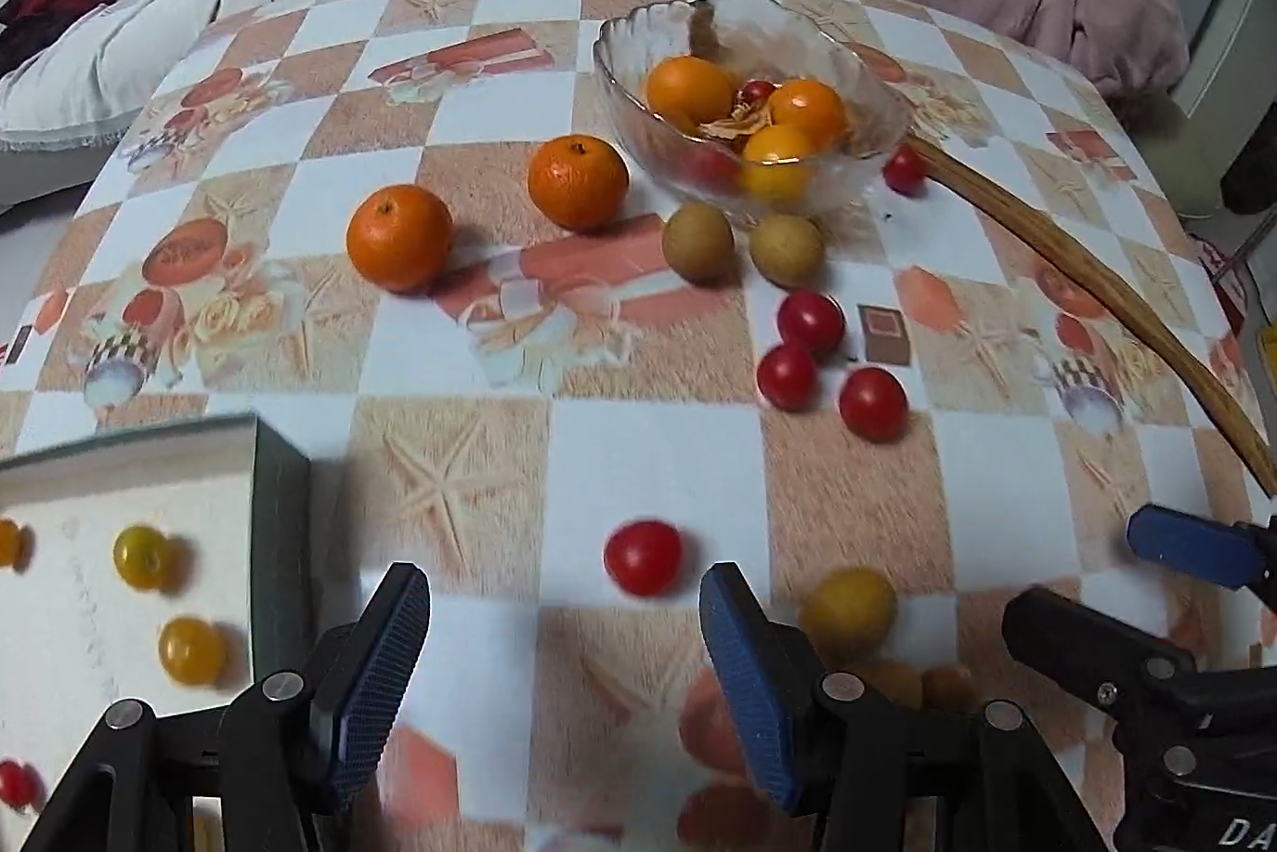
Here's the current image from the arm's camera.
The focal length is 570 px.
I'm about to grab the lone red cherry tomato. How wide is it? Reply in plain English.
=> Best guess: 2.0 cm.
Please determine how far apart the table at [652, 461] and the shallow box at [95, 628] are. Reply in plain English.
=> About 20.8 cm.
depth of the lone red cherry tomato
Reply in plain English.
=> 14.2 cm from the camera.
